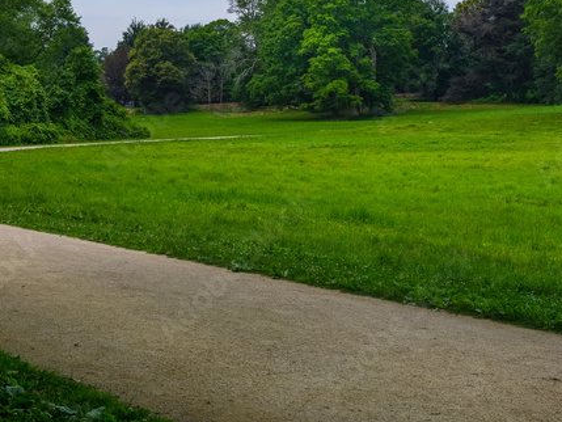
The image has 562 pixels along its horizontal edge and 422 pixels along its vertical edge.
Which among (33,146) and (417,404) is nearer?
(417,404)

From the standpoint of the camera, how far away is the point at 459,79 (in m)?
63.7

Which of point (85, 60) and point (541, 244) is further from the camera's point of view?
point (85, 60)

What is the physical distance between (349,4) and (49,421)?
50312mm

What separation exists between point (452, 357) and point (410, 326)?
853 mm

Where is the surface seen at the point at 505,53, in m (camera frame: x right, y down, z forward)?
(19.51, -13.77, 61.89)

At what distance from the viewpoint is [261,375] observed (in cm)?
560

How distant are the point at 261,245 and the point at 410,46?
47.8 metres

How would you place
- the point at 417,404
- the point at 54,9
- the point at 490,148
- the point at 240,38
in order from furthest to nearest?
the point at 240,38, the point at 54,9, the point at 490,148, the point at 417,404

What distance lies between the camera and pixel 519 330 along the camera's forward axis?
268 inches

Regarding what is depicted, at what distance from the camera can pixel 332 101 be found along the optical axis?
5150 centimetres

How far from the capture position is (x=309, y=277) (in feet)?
28.4

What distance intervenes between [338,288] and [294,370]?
2626 mm

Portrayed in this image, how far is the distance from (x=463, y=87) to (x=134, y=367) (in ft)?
202

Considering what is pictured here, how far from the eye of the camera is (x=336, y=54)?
49511 millimetres

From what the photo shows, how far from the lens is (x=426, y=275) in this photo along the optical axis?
346 inches

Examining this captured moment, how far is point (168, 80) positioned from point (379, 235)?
58698mm

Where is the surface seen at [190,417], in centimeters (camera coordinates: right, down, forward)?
(-58, 132, 486)

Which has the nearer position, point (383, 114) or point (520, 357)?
point (520, 357)

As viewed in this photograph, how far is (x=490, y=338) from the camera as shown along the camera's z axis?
257 inches

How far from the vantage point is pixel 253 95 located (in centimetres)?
5733

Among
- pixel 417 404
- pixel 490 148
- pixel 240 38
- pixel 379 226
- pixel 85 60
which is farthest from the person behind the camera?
pixel 240 38

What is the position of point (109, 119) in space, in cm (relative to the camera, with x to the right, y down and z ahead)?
(-940, -507, 3996)
